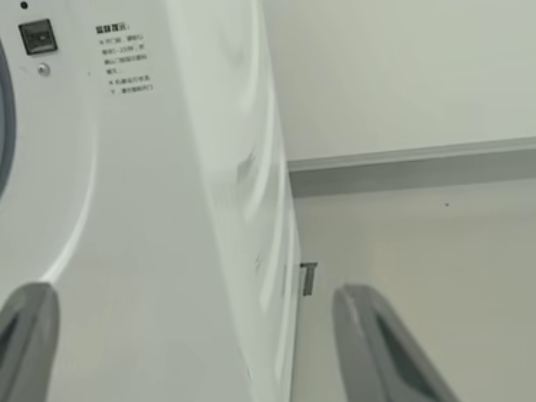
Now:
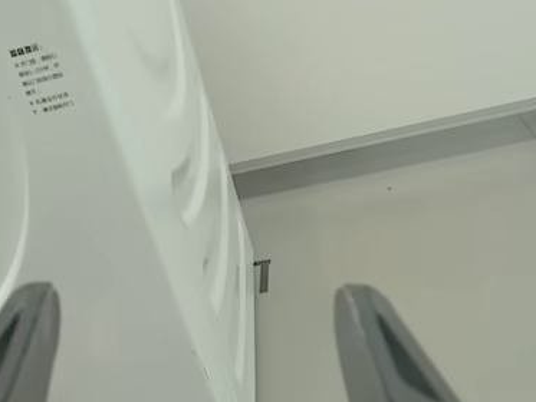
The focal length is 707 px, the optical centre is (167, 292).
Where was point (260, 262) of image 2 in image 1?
[307, 264]
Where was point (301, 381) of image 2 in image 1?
[337, 390]
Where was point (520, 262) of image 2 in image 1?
out of view
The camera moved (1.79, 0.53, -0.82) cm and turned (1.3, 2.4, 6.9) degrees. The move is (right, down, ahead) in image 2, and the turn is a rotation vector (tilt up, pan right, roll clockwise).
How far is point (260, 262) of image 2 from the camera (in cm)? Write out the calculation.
Same point in image 1: (307, 264)
Lens distortion: small
With the camera's turn undone = (307, 264) rotated by (-1.3, -2.4, -6.9) degrees = (273, 265)
Disparity in x = 273 - 260 = 13 px
Pixels from centre = 273 - 167 = 106 px
Depth = (focal length * move right - pixels from centre * move ahead) / disparity = (707 * 1.79 - 106 * (-0.82)) / 13 = (1265.53 - (-86.92)) / 13 = 1352.45 / 13 = 104.0 cm
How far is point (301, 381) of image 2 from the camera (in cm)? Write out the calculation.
Same point in image 1: (337, 390)
Lens distortion: small
With the camera's turn undone = (337, 390) rotated by (-1.3, -2.4, -6.9) degrees = (318, 386)
Disparity in x = 318 - 301 = 17 px
Pixels from centre = 318 - 167 = 151 px
Depth = (focal length * move right - pixels from centre * move ahead) / disparity = (707 * 1.79 - 151 * (-0.82)) / 17 = (1265.53 - (-123.82)) / 17 = 1389.35 / 17 = 81.7 cm
